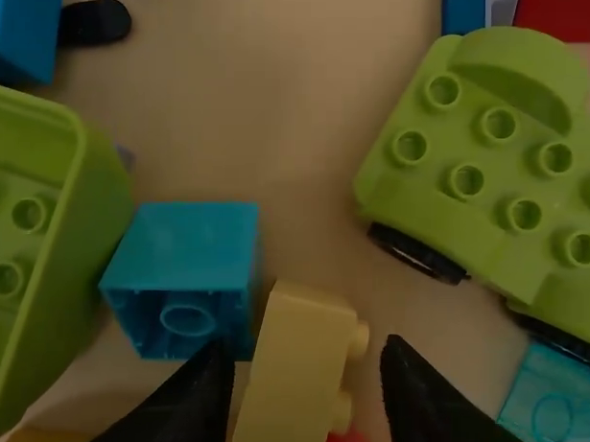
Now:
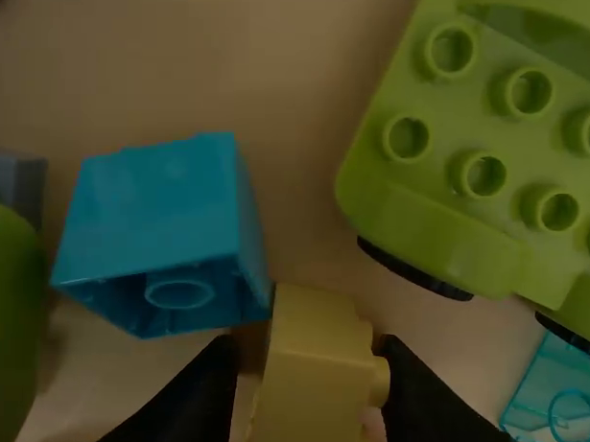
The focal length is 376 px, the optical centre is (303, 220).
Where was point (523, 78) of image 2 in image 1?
[495, 116]
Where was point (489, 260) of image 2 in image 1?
[471, 238]
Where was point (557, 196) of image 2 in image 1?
[525, 202]
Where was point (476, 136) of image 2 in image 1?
[461, 153]
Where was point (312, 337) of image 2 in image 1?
[324, 300]
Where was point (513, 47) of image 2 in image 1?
[488, 95]
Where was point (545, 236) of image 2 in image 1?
[517, 238]
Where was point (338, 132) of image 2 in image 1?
[356, 156]
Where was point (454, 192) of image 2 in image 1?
[445, 193]
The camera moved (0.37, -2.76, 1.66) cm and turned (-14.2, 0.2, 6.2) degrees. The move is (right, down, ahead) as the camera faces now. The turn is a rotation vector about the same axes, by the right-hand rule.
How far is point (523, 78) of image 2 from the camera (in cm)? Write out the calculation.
Match in image 1: (495, 116)
Lens distortion: small
With the camera's turn undone = (495, 116) rotated by (14.2, -0.2, -6.2) degrees = (496, -17)
Parallax in y = -17 - 78 = -95 px
Pixels from centre = -17 - 220 = -237 px
Depth = (focal length × move down - pixels from centre × move ahead) / parallax = (376 × (-2.76) - (-237) × 1.66) / (-95) = (-1037.76 - (-393.42)) / (-95) = -644.34 / (-95) = 6.8 cm
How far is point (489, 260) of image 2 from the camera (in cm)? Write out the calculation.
Match in image 1: (471, 238)
Lens distortion: small
With the camera's turn undone = (471, 238) rotated by (14.2, -0.2, -6.2) degrees = (469, 125)
Parallax in y = 125 - 260 = -135 px
Pixels from centre = 125 - 220 = -95 px
Depth = (focal length × move down - pixels from centre × move ahead) / parallax = (376 × (-2.76) - (-95) × 1.66) / (-135) = (-1037.76 - (-157.7)) / (-135) = -880.06 / (-135) = 6.5 cm
